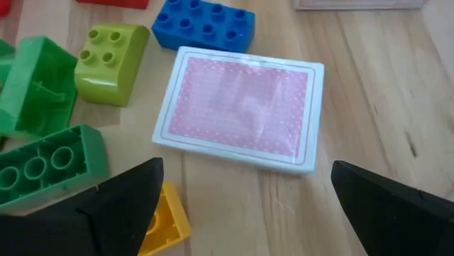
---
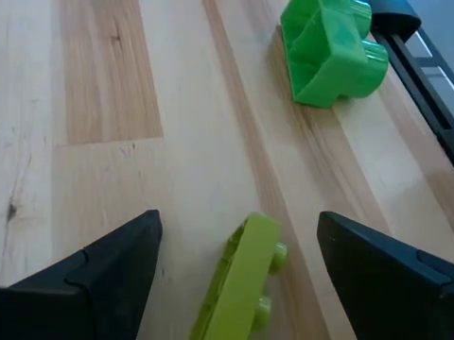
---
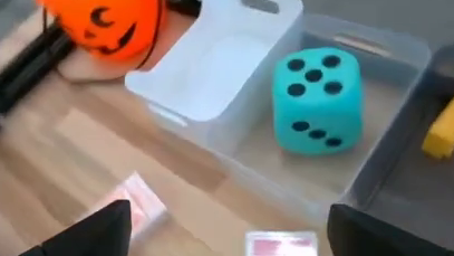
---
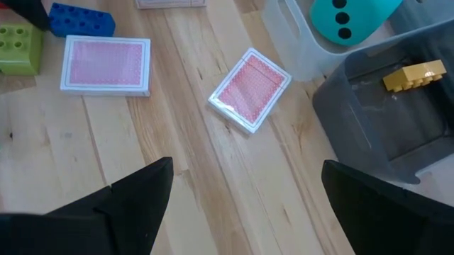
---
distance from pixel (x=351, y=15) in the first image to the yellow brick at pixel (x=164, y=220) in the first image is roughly 0.186 m
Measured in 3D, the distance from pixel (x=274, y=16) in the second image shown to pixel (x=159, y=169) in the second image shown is 0.128 m.
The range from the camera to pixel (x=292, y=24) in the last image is 0.256 m.
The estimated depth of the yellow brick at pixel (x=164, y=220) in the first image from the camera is 0.119 m.
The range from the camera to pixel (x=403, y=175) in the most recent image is 0.216 m.
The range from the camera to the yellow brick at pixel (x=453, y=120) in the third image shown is 0.356 m.
